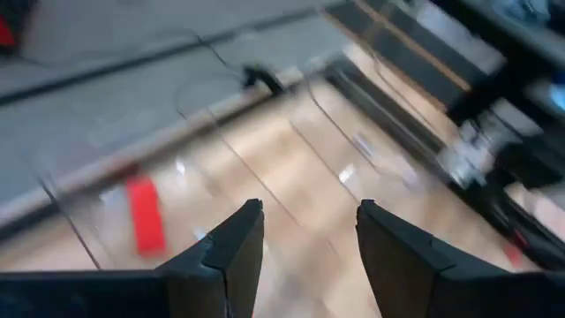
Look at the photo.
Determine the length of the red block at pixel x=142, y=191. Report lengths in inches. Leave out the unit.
4
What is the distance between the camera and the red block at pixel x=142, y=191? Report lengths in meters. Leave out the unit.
0.34
